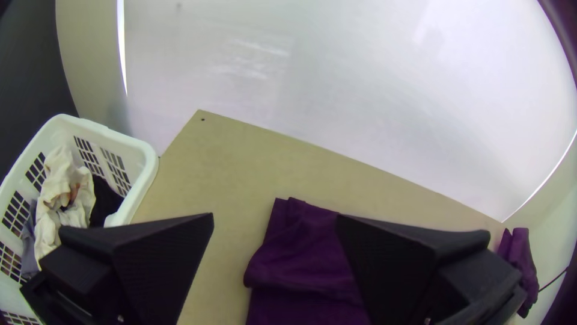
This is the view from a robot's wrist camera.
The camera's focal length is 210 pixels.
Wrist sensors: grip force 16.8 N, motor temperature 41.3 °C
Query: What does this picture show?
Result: A black gripper is held over a tan tabletop with purple fabric on it, next to a white plastic basket of cloth items.
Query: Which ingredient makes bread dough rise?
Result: Yeast
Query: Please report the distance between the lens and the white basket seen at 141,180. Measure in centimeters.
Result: 24.7cm
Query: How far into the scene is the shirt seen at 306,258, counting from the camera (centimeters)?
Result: 22.5cm
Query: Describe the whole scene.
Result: Two dark gripper fingers reach in from the bottom of the view over a tan table where a purple cloth lies. On the left is a white basket with slotted sides holding cream and dark fabrics, and more purple fabric is at the right edge. A pale, glossy surface fills the background.
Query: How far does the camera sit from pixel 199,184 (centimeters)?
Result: 28.3cm
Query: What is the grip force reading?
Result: 16.8 N
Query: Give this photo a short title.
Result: Gripper over purple cloth
